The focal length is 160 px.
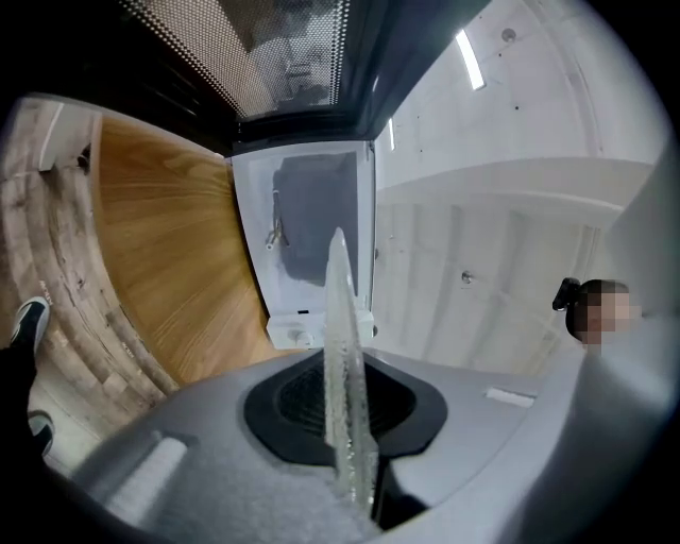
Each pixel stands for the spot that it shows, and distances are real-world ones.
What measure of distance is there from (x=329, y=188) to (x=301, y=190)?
0.048 m

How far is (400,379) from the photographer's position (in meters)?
0.064

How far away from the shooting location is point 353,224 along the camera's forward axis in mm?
278

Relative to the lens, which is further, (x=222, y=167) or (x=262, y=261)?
(x=262, y=261)

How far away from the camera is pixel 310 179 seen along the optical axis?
240 millimetres

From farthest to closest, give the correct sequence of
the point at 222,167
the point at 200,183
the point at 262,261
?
the point at 262,261, the point at 222,167, the point at 200,183

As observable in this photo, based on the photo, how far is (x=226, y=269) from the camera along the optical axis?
233 millimetres

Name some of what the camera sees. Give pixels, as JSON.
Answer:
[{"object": "plate", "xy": [343, 350]}]

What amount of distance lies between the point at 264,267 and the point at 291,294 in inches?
3.23

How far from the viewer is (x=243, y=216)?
0.823ft

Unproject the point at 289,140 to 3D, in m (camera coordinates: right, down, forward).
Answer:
(-0.073, -0.184, 0.188)

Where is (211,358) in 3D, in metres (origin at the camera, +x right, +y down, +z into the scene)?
(-0.174, 0.122, 0.167)

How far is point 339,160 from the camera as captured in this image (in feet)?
0.753

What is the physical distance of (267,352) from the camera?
0.342m

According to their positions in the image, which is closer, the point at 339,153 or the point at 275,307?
the point at 339,153

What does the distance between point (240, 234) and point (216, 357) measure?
219 millimetres

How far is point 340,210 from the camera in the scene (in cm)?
26.6

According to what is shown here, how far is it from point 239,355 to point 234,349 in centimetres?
2.1
